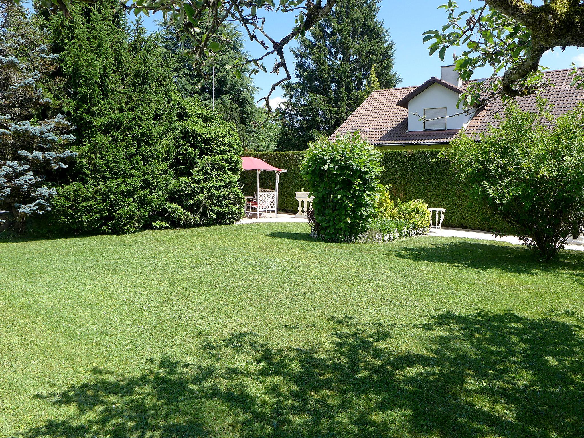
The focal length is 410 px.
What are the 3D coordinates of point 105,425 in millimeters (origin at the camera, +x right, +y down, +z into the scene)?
(-1361, 1500, 3012)

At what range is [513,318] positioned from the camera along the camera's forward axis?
17.4ft

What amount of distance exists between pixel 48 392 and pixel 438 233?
39.5 ft

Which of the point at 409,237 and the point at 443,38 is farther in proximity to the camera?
the point at 409,237

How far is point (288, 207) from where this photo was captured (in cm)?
2014

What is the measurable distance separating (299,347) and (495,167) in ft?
20.8

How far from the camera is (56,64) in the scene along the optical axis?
10.6m

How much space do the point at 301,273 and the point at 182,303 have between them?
2383 millimetres

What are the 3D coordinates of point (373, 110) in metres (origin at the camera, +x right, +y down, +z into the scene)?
(4.62, -6.14, 23.42)

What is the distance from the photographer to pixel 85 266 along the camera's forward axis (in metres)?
7.54

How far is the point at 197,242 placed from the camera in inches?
415

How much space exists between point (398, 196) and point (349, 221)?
6.36 metres

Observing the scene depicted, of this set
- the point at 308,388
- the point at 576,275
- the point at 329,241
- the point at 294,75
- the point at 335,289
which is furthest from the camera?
the point at 294,75

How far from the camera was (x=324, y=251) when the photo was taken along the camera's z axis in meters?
9.38

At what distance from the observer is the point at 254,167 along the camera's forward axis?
16.8 metres

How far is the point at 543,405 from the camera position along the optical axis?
3.27m

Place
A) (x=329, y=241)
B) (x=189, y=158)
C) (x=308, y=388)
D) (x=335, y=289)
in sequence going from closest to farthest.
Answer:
(x=308, y=388), (x=335, y=289), (x=329, y=241), (x=189, y=158)

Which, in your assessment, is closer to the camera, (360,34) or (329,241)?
(329,241)

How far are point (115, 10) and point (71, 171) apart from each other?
26.1 feet

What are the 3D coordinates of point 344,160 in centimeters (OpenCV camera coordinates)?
(131, -146, 1028)

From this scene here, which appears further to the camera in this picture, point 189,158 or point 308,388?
point 189,158

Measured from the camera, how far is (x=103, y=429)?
2949mm

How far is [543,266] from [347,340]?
5820 mm
